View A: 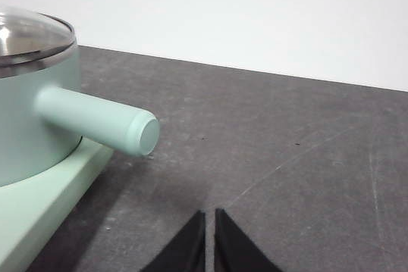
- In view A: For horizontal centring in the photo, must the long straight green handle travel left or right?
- Right.
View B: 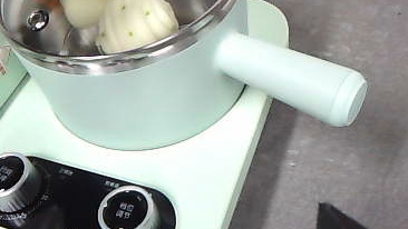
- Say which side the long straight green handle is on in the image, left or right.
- Right.
